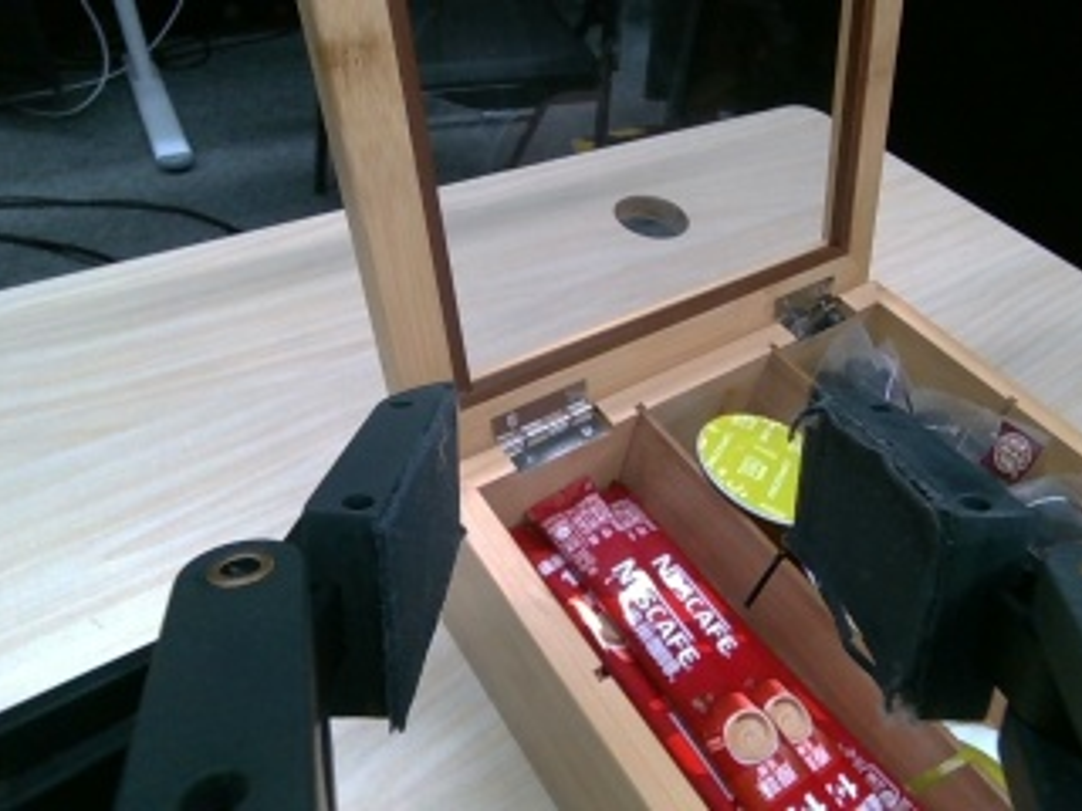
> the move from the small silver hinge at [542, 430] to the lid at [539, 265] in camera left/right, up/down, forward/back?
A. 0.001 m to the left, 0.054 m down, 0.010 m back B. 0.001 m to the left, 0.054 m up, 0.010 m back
B.
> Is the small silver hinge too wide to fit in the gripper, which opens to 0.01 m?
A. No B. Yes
B.
